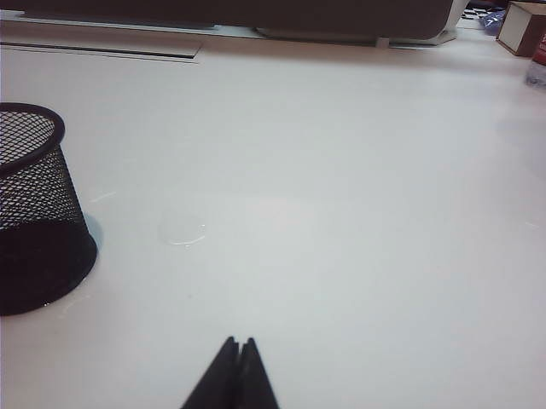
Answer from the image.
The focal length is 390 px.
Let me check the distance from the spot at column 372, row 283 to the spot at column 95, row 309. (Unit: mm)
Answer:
approx. 181 millimeters
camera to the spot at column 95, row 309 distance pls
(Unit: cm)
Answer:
approx. 24.1 centimeters
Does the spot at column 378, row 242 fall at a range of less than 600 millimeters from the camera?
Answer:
yes
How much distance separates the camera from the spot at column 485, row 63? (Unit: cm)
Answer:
approx. 68.3 centimeters
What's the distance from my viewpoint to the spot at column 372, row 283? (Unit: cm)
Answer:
approx. 27.1 centimeters
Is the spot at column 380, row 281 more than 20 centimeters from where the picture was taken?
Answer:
yes
